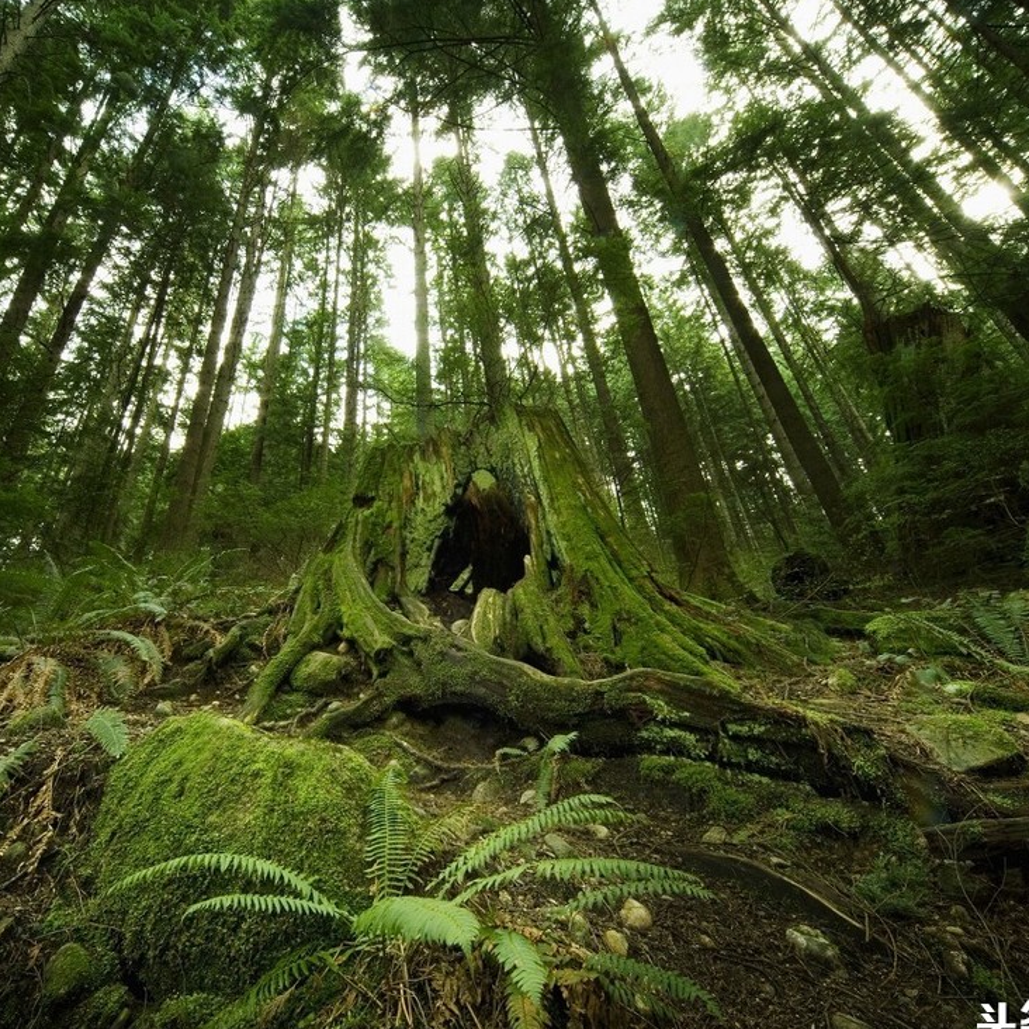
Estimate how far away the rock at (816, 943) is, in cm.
177.0
